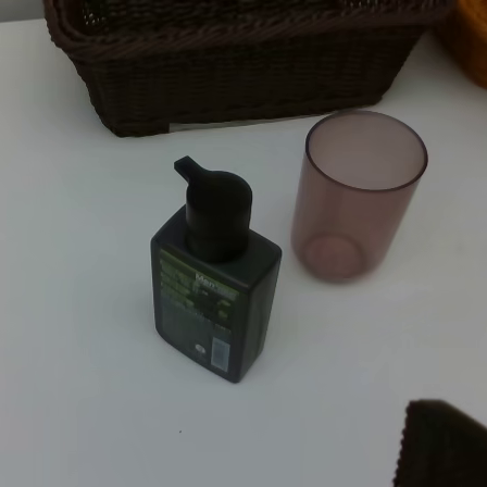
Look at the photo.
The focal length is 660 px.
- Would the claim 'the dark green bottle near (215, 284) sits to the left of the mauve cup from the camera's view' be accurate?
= yes
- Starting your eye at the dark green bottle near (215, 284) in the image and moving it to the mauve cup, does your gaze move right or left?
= right
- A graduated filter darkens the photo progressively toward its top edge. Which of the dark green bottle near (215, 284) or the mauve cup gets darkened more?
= the mauve cup
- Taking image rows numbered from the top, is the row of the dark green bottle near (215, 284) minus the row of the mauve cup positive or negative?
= positive
